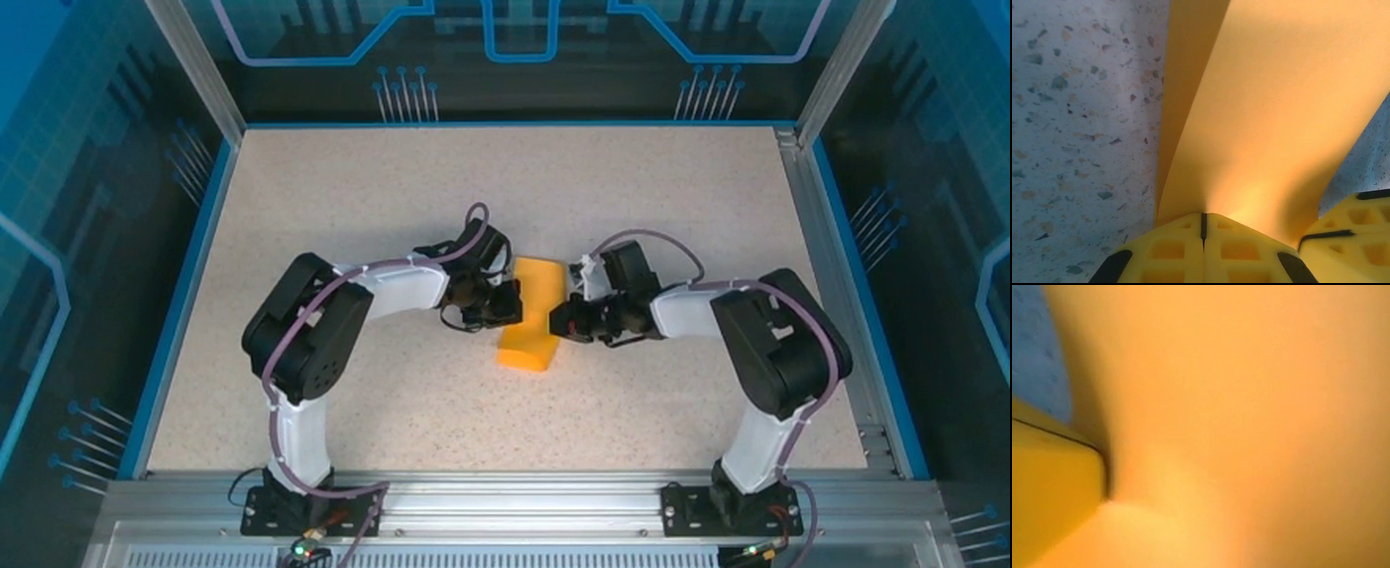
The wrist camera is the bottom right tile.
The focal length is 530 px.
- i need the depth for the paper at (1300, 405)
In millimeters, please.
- Depth: 85 mm.
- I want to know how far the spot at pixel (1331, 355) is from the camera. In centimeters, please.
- 8.1 cm from the camera.
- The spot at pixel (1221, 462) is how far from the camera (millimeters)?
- It's roughly 96 mm from the lens.
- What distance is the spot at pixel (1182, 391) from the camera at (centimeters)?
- Somewhere near 10.3 cm.
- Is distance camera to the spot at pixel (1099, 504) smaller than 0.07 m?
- Nope
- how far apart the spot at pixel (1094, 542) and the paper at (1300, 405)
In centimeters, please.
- It's about 6.8 cm.
